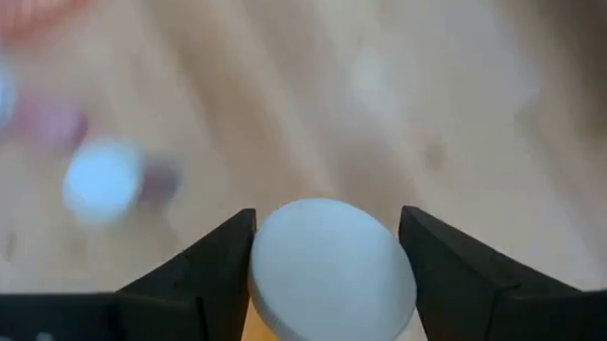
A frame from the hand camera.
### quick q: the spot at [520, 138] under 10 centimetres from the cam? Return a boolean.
False

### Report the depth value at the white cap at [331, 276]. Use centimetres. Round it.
~9 centimetres

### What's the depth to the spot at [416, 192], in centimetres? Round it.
~19 centimetres

